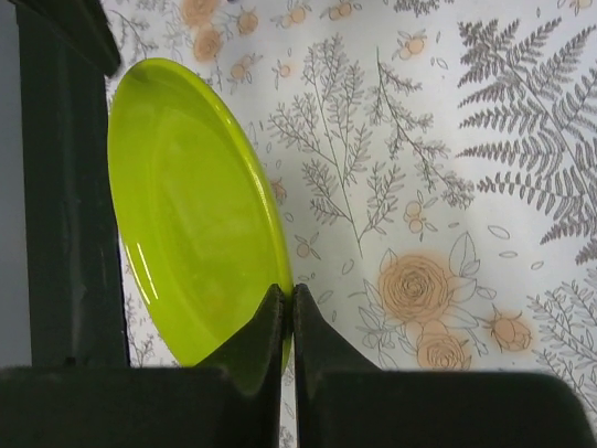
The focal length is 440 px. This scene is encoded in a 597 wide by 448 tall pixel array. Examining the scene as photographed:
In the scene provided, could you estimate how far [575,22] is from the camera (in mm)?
241

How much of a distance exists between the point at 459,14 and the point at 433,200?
116mm

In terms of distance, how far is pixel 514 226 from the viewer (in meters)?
0.240

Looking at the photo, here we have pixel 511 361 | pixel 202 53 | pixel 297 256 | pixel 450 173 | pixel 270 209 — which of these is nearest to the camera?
pixel 270 209

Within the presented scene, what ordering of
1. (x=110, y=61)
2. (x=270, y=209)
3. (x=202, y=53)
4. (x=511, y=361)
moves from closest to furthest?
(x=270, y=209) → (x=110, y=61) → (x=511, y=361) → (x=202, y=53)

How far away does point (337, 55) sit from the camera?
303 mm

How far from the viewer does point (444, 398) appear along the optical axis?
3.3cm

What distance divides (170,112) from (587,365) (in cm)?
23.9

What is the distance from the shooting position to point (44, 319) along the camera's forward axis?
399 millimetres

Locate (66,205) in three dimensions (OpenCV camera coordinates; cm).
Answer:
(-21.9, -1.7, 40.6)

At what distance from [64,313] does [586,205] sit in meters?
0.409

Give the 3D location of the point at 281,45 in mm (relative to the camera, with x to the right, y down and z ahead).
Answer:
(-12, -132, 324)

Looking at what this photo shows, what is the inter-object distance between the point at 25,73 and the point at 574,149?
51.3 centimetres

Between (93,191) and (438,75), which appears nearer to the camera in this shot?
(438,75)

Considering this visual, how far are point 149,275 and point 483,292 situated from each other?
0.611 feet

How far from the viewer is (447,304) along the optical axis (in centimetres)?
24.9

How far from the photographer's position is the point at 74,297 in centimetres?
38.5

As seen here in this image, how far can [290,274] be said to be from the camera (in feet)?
0.458

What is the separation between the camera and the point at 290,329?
0.102m

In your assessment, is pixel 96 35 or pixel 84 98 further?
pixel 84 98

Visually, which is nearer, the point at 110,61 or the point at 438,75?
the point at 110,61

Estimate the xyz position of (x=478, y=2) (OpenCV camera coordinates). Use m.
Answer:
(0.109, -0.134, 0.265)

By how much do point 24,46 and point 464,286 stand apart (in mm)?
508
